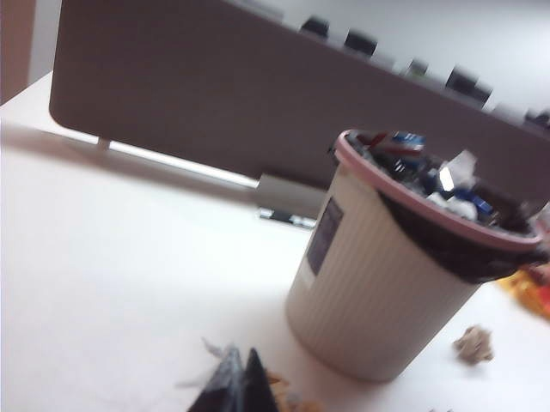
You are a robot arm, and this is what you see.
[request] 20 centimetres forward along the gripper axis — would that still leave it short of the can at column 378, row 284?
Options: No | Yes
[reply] Yes
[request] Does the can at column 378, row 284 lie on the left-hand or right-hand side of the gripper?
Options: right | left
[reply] right
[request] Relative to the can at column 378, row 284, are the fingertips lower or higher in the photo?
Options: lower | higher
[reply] lower
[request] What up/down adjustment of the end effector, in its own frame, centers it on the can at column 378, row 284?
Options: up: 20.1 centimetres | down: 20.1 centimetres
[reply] down: 20.1 centimetres
